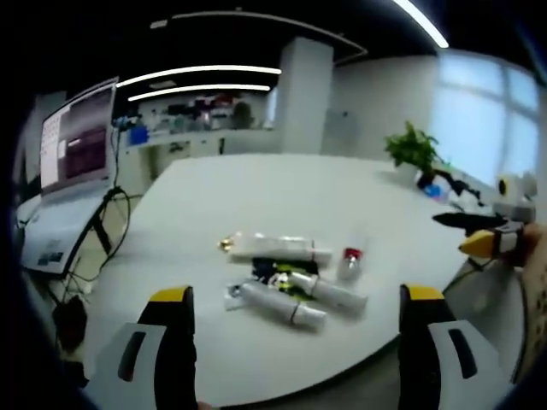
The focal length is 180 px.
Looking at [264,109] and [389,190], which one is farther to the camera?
[264,109]

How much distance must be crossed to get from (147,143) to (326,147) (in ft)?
10.841

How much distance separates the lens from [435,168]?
0.844 metres

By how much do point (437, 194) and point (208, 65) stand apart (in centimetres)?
502.6

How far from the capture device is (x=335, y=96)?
308.5 cm

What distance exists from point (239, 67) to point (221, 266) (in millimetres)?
4959

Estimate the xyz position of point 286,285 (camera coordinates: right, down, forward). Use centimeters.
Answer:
(-0.7, 11.9, 27.1)

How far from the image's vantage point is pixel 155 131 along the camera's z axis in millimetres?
3500

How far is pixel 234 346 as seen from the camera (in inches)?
6.79

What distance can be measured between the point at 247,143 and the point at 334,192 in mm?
1082

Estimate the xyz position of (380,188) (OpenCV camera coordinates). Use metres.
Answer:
(0.425, -0.105, 0.782)

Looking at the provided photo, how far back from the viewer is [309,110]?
2599mm

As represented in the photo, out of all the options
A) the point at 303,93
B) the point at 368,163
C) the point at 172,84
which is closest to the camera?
the point at 368,163

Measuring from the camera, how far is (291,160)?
1050 millimetres

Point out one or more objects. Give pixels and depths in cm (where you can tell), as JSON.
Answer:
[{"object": "monitor", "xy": [77, 137]}, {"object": "potted plant", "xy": [413, 149], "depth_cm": 83.3}, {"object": "red cap", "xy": [352, 253], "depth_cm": 30.6}, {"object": "dark packet", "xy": [278, 272], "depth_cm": 29.5}, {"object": "gold cap", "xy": [226, 244], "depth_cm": 34.2}, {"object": "white table", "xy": [256, 188], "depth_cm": 62.0}]

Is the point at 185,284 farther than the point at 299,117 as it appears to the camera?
No

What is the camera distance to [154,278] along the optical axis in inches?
9.23

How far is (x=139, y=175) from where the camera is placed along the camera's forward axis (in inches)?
70.81
